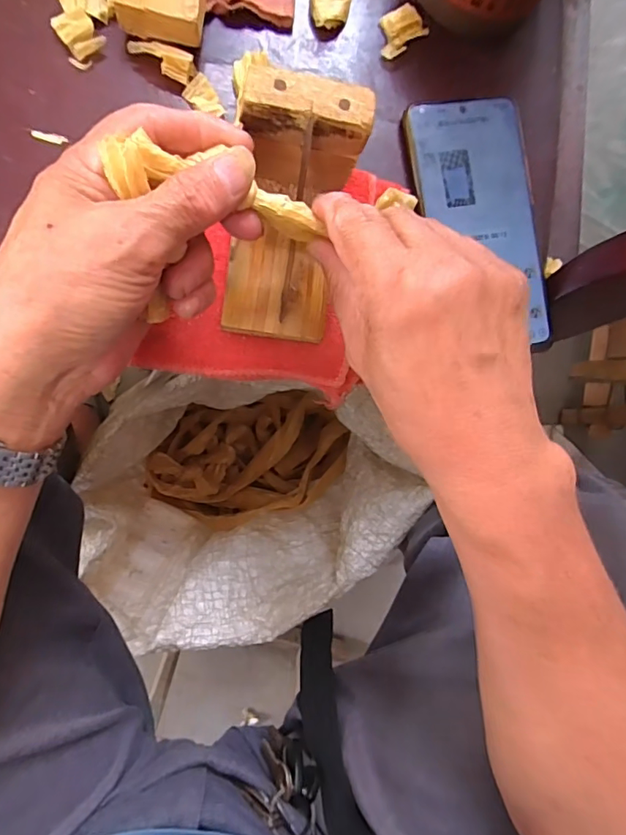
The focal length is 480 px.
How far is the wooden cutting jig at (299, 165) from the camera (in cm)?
24.7
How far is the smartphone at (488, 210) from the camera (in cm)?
30.9
